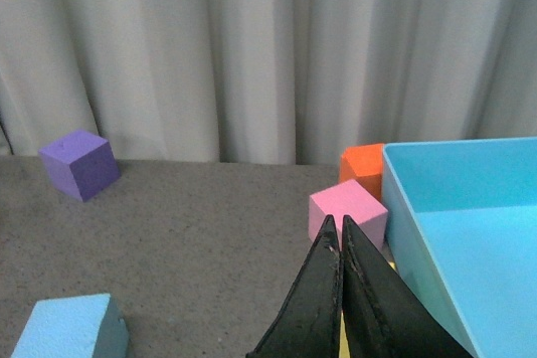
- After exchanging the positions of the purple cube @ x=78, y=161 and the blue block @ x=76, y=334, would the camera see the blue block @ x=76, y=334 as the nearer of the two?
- no
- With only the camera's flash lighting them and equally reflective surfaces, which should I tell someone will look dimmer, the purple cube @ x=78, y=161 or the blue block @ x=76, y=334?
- the purple cube
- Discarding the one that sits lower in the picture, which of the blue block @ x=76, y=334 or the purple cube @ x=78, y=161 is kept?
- the purple cube
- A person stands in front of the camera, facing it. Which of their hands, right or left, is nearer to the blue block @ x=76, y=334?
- right
